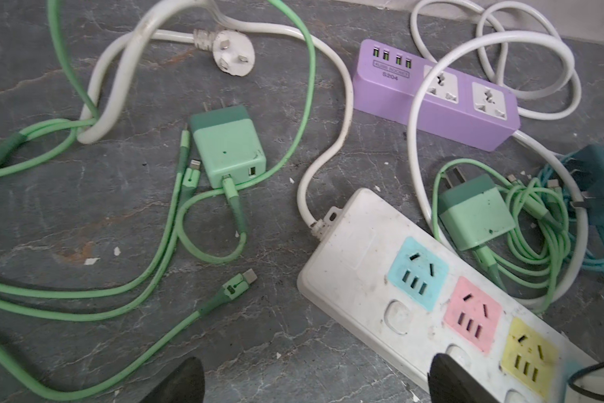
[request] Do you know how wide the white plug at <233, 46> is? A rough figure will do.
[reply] Probably around 34 mm.
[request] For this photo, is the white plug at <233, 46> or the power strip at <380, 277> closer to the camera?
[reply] That would be the power strip.
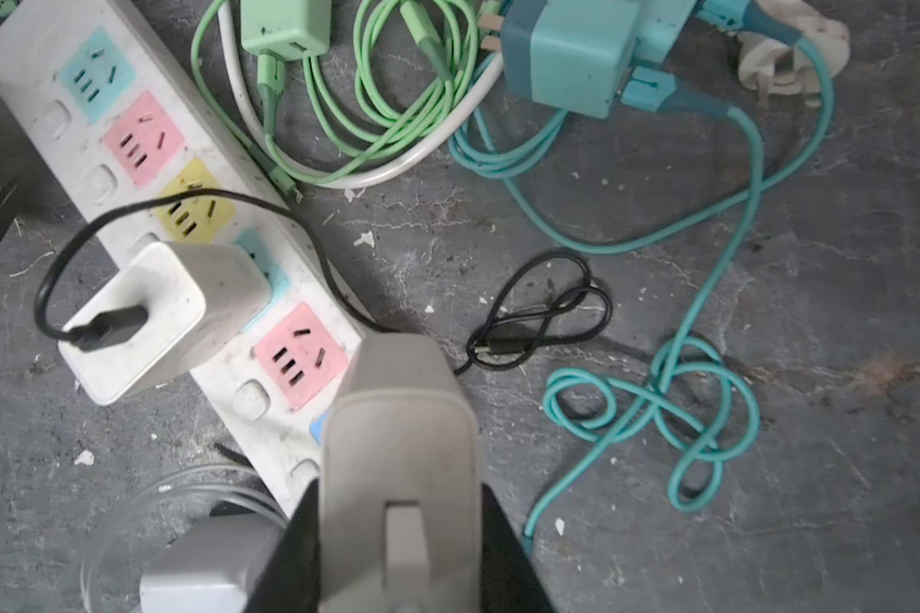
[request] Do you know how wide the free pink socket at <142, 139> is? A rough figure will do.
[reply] Probably around 33 mm.
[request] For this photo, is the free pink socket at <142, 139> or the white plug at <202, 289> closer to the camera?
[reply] That would be the white plug.
